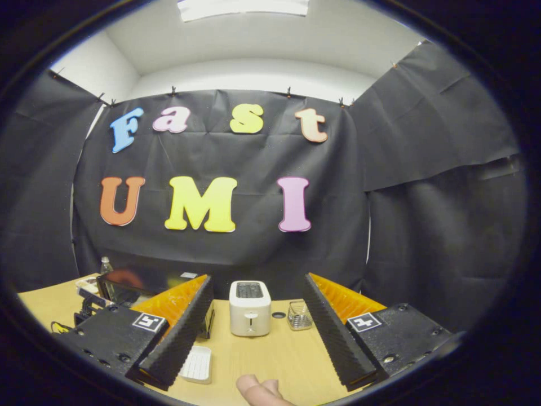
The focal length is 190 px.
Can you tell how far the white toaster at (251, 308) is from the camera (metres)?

It's about 0.449 m away.

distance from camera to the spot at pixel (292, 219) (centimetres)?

Estimated at 90.0 cm.

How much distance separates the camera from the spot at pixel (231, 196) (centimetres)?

It's roughly 88.6 cm from the lens.

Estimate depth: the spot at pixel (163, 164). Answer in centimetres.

Roughly 83.7 cm.

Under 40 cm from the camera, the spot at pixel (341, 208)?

no

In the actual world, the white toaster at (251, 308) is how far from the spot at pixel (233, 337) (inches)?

Close to 6.4 in.

